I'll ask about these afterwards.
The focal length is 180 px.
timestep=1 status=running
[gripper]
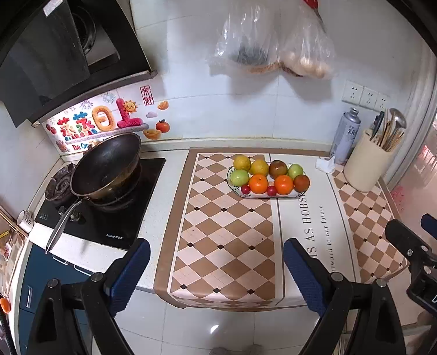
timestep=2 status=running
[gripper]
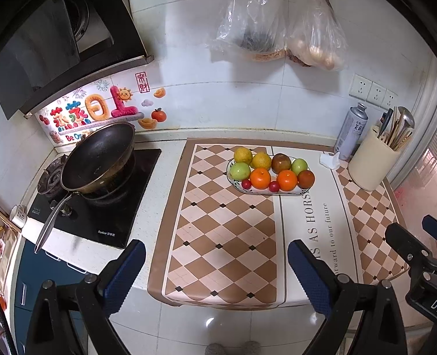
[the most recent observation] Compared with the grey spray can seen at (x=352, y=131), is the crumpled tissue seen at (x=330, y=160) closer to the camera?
no
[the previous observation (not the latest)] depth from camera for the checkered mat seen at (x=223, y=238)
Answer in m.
0.470 m from the camera.
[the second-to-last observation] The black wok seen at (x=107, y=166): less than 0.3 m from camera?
no
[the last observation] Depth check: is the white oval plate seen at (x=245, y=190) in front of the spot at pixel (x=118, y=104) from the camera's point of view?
yes
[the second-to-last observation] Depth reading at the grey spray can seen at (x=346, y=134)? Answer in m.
It's 0.540 m away.
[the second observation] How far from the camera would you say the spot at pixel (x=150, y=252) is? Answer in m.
Somewhere near 0.415 m.
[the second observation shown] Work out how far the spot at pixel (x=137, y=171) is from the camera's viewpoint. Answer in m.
Roughly 0.605 m.
